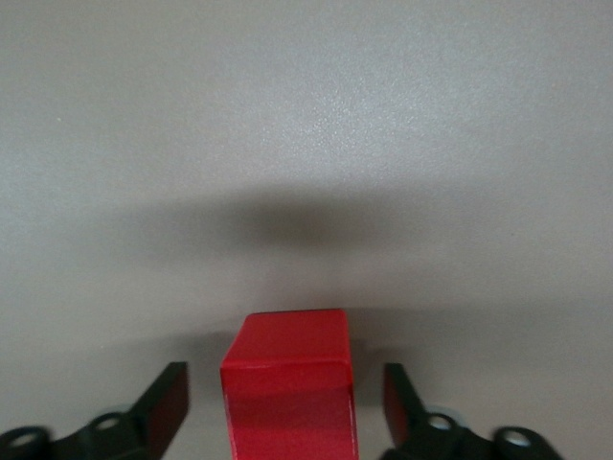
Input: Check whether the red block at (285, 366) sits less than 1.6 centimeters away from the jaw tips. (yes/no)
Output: no
